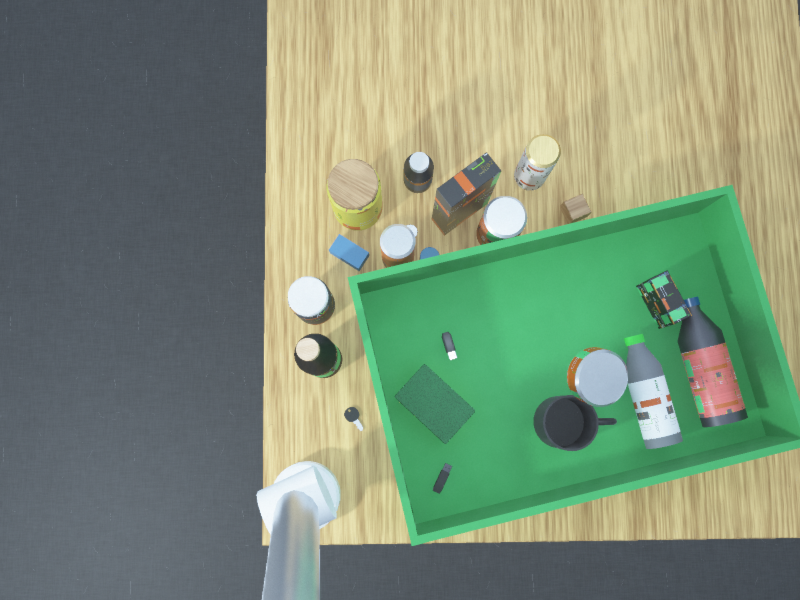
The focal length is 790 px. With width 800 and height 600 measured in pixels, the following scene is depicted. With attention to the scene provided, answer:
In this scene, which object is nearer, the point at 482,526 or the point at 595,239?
the point at 482,526

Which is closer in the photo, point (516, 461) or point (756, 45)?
point (516, 461)

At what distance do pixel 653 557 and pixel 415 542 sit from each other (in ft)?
3.854

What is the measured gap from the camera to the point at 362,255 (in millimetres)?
1275

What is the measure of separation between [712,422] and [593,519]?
0.238 meters

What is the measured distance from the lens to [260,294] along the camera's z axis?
215.0 cm

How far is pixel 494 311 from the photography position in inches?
50.69

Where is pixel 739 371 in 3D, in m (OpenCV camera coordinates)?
(0.549, 0.116, 1.274)

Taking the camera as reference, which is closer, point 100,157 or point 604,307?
point 604,307

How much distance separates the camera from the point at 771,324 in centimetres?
116.7

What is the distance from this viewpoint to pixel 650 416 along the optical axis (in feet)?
3.978

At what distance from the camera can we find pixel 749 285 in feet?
3.917

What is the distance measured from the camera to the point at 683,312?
1.212 m

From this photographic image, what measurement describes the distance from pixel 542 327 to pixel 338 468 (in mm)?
400

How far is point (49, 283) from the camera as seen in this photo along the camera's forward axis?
215.4 cm

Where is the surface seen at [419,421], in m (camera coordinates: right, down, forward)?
(0.031, 0.195, 1.263)

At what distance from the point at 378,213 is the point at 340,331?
0.201 m
